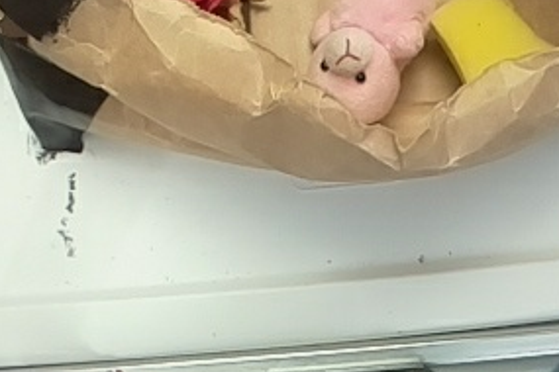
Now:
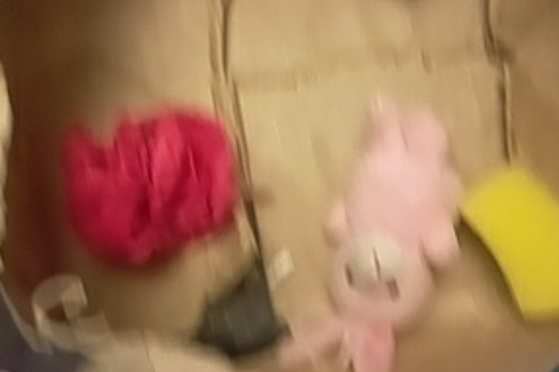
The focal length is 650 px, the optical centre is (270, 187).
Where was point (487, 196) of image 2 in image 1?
[456, 6]
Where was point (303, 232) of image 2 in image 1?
[290, 43]
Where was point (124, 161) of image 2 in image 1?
out of view
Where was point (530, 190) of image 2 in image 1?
[497, 9]
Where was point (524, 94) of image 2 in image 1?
out of view
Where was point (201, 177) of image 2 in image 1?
out of view
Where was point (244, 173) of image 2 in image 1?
out of view
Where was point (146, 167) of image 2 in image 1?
out of view
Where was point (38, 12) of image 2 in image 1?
out of view
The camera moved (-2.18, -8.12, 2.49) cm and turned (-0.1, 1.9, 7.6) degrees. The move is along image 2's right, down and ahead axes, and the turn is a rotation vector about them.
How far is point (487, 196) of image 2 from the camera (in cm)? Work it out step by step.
Match in image 1: (456, 6)
Lens distortion: small
Without the rotation = (456, 6) rotated by (0.1, -1.9, -7.6) degrees = (408, -15)
Shift in y = -15 - 196 = -211 px
Pixels from centre = -15 - 187 = -202 px
Depth = (focal length * move down - pixels from centre * move ahead) / shift = (650 * (-8.12) - (-202) * 2.49) / (-211) = (-5278 - (-502.98)) / (-211) = -4775.02 / (-211) = 22.6 cm
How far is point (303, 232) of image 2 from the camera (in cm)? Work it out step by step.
Match in image 1: (290, 43)
Lens distortion: small
Without the rotation = (290, 43) rotated by (0.1, -1.9, -7.6) degrees = (249, 42)
Shift in y = 42 - 232 = -190 px
Pixels from centre = 42 - 187 = -145 px
Depth = (focal length * move down - pixels from centre * move ahead) / shift = (650 * (-8.12) - (-145) * 2.49) / (-190) = (-5278 - (-361.05)) / (-190) = -4916.95 / (-190) = 25.9 cm
